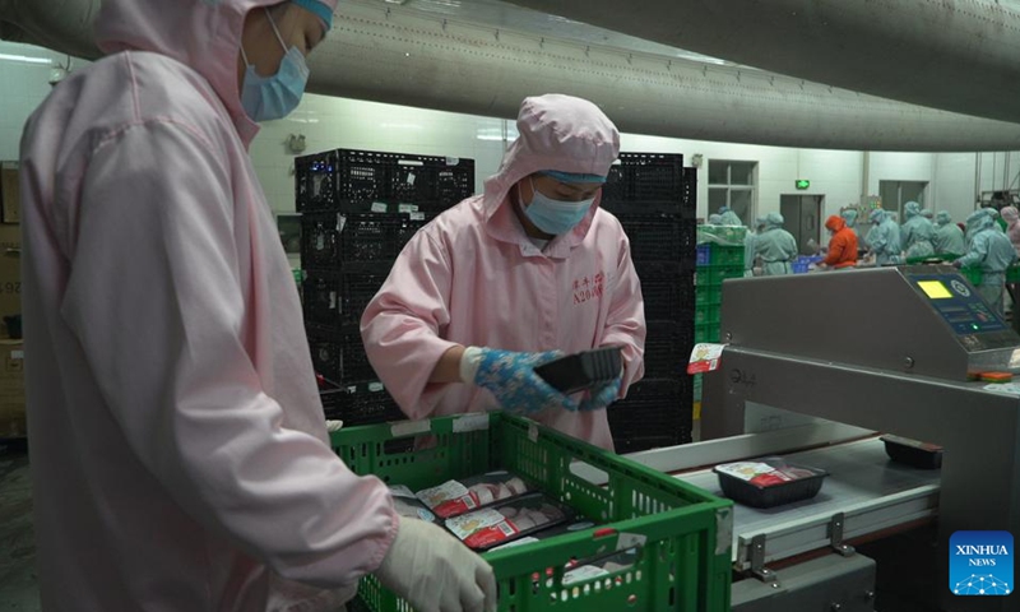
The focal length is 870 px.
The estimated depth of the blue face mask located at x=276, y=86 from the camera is 1.10 m.
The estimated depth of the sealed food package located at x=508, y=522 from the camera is 1.38 m.
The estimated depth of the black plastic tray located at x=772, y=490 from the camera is 1.61 m.
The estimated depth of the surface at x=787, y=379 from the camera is 1.94 m.
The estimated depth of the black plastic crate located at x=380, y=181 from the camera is 3.78 m.
